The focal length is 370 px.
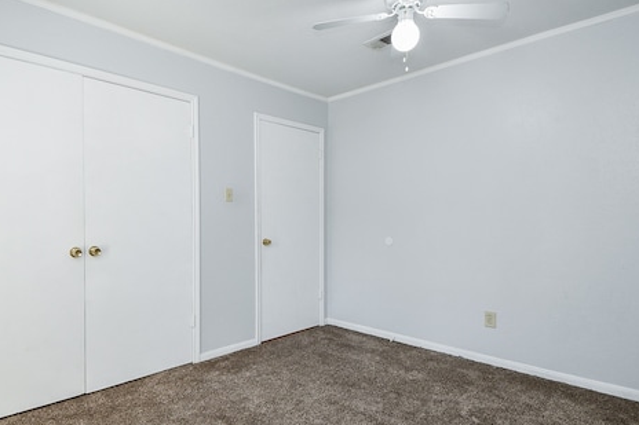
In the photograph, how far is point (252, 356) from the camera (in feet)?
9.88

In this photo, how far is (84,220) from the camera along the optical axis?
2301mm

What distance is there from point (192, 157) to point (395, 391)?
2.27 m

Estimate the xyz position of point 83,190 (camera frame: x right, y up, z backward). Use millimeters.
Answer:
(-1541, 141, -2298)

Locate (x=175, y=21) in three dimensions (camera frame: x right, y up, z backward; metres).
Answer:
(-0.95, 1.25, -2.40)

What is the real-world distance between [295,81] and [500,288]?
251 centimetres

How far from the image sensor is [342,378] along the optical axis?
8.70 ft

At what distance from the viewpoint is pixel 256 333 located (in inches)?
130

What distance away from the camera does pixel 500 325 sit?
2924 mm

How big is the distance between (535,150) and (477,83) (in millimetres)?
702

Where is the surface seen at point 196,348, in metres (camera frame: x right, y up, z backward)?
(-0.99, -1.09, -2.84)

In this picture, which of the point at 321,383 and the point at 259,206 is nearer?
the point at 321,383

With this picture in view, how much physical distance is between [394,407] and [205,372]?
4.52 feet

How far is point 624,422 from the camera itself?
7.08 feet

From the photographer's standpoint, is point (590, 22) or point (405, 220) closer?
point (590, 22)

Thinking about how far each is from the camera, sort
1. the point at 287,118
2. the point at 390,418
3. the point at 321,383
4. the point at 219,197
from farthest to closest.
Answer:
the point at 287,118 → the point at 219,197 → the point at 321,383 → the point at 390,418

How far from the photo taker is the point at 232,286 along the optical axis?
3119 millimetres

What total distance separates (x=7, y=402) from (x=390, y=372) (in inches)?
97.1

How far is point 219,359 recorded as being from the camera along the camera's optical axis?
9.63 ft

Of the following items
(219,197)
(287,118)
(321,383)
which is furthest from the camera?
(287,118)

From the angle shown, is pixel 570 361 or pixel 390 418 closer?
pixel 390 418

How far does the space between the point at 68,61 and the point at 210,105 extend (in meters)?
1.02

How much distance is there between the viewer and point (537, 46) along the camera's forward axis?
9.15ft
